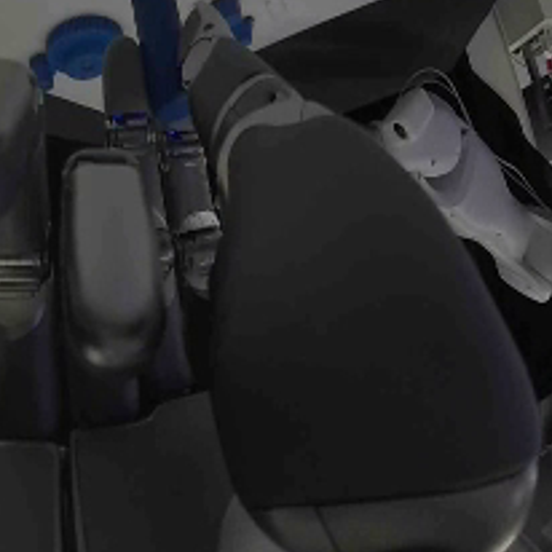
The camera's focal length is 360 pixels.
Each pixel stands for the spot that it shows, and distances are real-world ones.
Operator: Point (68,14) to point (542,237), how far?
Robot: Estimated: 660 mm.
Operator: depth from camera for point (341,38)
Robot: That's 373 mm.
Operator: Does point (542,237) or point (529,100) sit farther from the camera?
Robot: Point (529,100) is the farther one.
